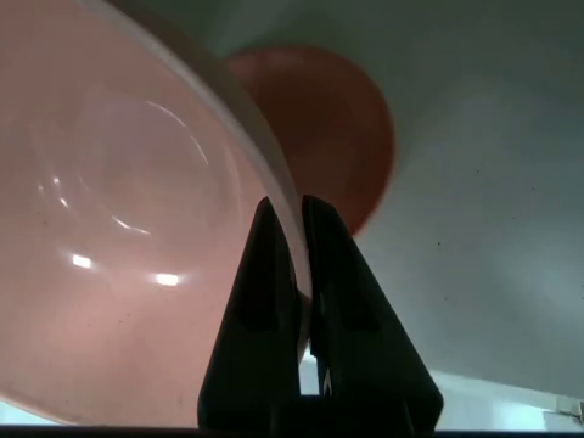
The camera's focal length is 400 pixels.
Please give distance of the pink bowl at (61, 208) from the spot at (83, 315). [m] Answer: ~0.048 meters
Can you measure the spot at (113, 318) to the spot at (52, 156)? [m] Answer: ~0.073 meters
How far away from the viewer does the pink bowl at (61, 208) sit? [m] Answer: ~0.168 meters
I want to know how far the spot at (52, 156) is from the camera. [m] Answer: ~0.159 meters
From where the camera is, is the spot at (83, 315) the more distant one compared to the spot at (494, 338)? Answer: No
